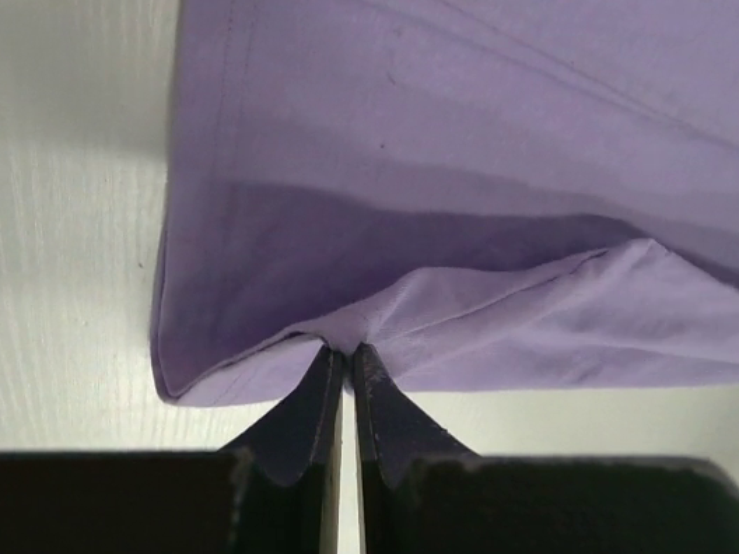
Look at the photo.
Depth of the spot at (437, 256) from the viewer, in cm?
22.9 centimetres.

From where the camera stands, is the spot at (205, 46) or the spot at (634, 398) closer?
The spot at (205, 46).

Tell which is farther away: the spot at (501, 235) or the spot at (475, 379).
The spot at (475, 379).

please estimate depth for the spot at (420, 246)
Report lengths in cm.
22.4 centimetres.

how far is it the spot at (501, 235) to the spot at (475, 379)
Report lengths in cm.
7.8 centimetres.

Need depth of the spot at (247, 141) from the camera. Report lengths in cm.
17.8 centimetres.

Any idea how far the spot at (205, 46) is from the spot at (437, 256), in cm?
11.8 centimetres.

Estimate the true distance between the spot at (247, 141) and the spot at (634, 398). Report lengths in cm.
30.4 centimetres.

